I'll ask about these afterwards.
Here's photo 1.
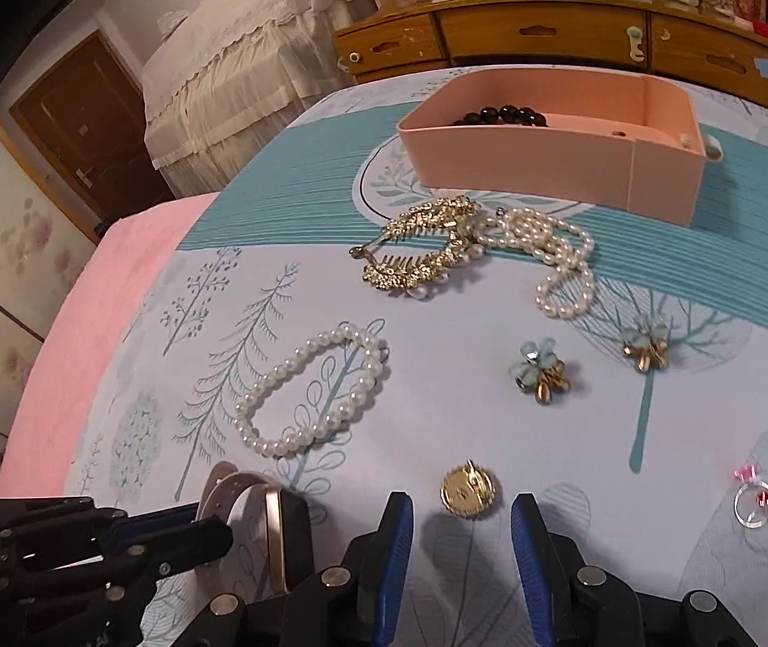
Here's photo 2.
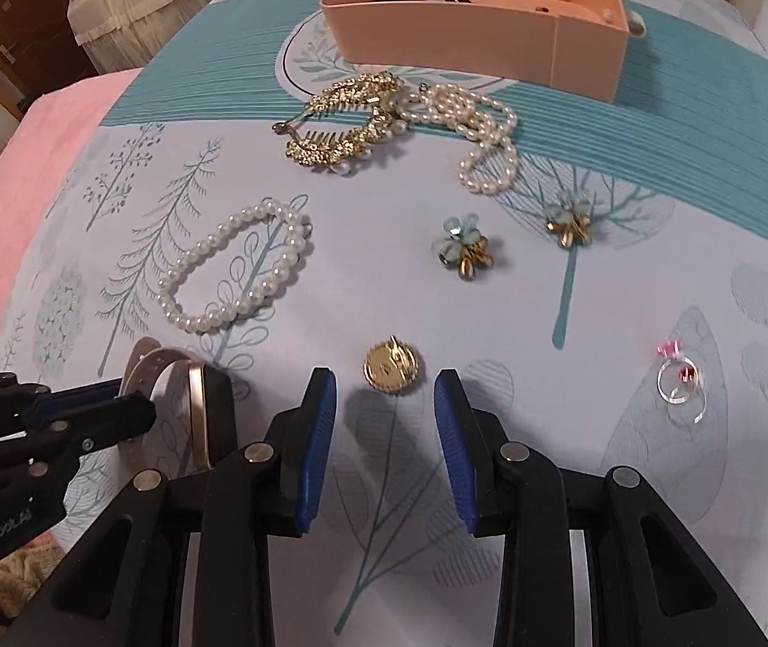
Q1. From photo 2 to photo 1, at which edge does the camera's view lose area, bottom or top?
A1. Bottom.

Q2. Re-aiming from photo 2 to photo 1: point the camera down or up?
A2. Up.

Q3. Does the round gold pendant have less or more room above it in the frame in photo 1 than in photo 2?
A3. More.

